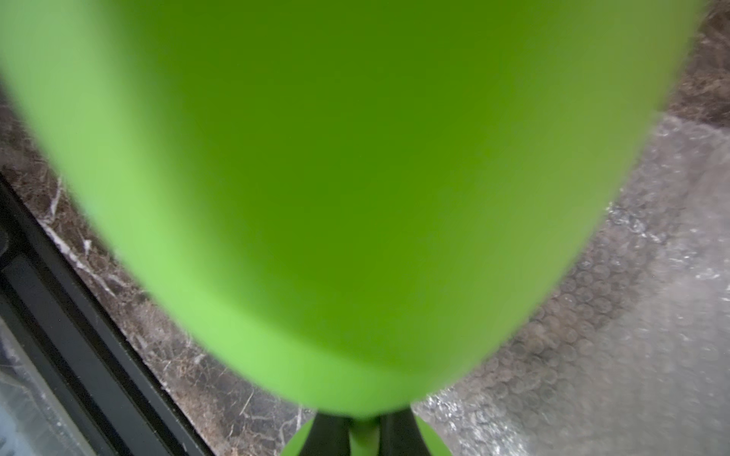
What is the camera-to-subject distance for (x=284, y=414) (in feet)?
0.607

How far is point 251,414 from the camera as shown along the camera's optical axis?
0.186 m

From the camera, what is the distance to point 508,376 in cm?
18.0

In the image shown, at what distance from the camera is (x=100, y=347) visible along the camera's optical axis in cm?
19.7

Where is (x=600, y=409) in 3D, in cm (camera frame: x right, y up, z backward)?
(16.1, -11.5, -17.3)

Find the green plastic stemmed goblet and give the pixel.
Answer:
(354, 197)

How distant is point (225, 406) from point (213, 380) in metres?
0.019

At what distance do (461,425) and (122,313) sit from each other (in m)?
0.266

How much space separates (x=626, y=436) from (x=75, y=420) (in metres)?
0.387

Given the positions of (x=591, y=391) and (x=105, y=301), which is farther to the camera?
(x=105, y=301)

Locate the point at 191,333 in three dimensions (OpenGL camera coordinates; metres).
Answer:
(-0.132, -0.077, -0.196)

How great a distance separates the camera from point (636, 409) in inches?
6.77

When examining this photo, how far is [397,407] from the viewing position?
71mm

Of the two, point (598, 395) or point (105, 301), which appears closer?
point (598, 395)

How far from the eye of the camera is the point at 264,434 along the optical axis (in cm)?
18.4

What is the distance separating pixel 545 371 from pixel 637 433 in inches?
2.57

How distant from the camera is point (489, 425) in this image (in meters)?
0.176
